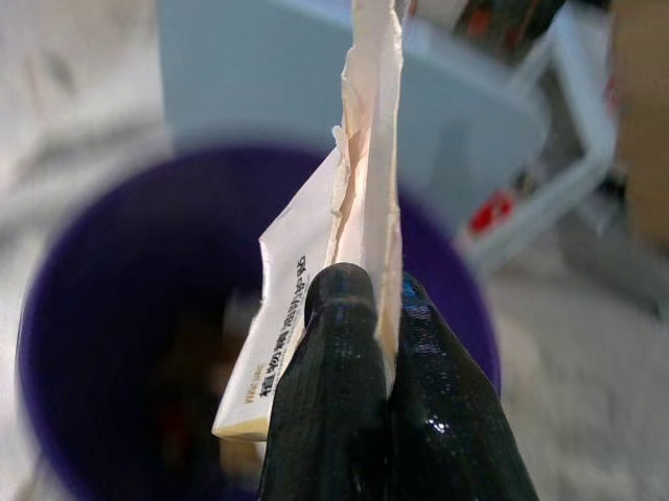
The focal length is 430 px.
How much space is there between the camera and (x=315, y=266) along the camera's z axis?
0.511ft

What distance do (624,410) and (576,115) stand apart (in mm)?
701

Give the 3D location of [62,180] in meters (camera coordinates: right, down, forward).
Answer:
(-0.563, -0.144, 0.862)

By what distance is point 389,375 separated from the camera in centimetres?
6.3

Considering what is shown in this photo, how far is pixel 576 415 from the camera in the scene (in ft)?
3.109

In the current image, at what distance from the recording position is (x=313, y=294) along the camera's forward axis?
8.2 centimetres

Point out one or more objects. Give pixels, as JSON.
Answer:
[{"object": "torn paper wrapper", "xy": [361, 157]}]

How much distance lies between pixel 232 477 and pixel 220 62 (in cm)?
37.2

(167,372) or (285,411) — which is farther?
(167,372)

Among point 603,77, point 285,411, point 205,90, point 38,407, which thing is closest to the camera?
point 285,411

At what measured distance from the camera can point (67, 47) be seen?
3.388 feet

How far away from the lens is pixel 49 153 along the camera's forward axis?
88.2 centimetres

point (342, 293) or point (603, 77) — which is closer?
point (342, 293)

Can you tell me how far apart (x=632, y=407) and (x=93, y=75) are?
151.5 cm

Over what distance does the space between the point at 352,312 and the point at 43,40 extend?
129.6 cm

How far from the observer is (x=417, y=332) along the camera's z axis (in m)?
0.068

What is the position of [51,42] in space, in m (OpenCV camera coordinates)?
(-0.693, -0.504, 1.025)

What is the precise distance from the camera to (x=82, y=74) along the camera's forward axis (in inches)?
39.64
